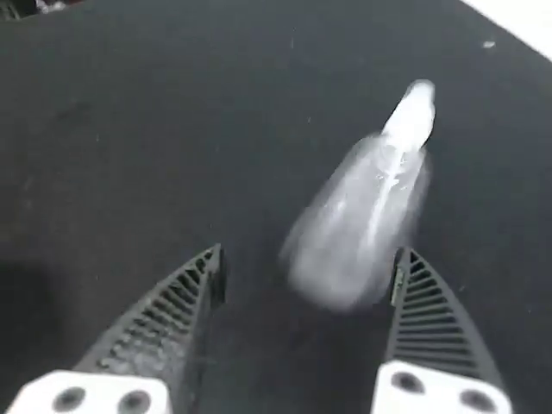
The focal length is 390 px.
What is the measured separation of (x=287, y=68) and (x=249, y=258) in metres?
0.15

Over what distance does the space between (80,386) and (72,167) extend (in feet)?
0.59

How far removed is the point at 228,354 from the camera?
174 mm

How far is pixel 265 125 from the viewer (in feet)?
0.81

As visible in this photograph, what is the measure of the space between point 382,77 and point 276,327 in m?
0.19

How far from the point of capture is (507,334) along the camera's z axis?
179 mm

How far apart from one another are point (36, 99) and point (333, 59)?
0.20 meters

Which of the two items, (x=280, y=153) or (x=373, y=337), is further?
(x=280, y=153)

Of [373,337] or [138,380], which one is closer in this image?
[138,380]

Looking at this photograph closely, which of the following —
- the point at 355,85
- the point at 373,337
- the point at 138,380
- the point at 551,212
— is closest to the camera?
the point at 138,380

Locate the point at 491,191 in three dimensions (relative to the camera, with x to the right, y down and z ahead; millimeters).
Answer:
(126, -6, 225)

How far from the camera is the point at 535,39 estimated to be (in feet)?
1.01

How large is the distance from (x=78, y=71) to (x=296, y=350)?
0.24 m

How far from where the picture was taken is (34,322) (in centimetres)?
17.8

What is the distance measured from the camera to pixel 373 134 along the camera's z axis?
247 mm

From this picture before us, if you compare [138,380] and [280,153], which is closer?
[138,380]

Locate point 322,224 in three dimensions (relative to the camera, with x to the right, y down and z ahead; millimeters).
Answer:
(27, 12, 210)

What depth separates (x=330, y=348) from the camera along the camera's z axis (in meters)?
0.18

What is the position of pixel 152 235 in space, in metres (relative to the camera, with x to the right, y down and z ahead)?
(-0.062, 0.018, 0.205)

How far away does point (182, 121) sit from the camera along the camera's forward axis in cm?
24.9

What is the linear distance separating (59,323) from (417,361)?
160 mm

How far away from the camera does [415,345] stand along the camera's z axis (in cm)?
8.9

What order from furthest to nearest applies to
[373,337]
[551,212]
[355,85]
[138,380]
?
[355,85], [551,212], [373,337], [138,380]
